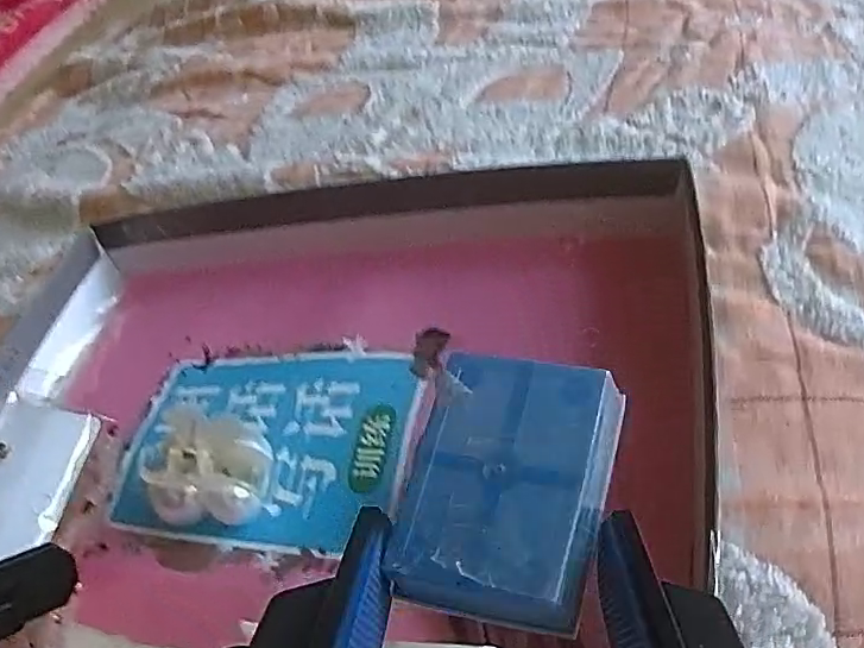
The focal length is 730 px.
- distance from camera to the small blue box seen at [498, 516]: 4.4 inches
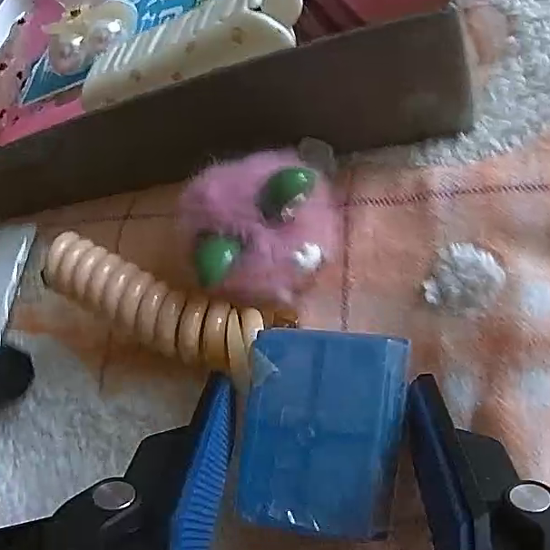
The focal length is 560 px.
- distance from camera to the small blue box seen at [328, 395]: 4.1 inches
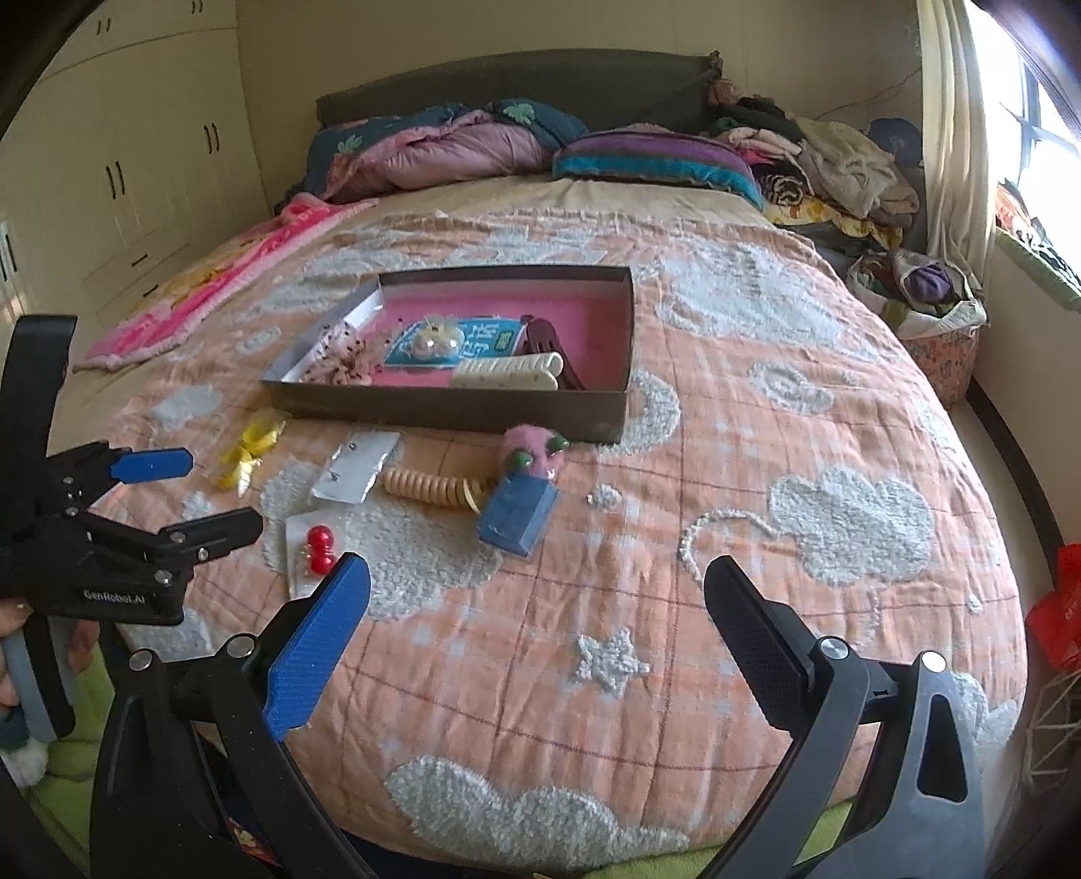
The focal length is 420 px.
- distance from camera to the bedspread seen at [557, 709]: 6.4 inches
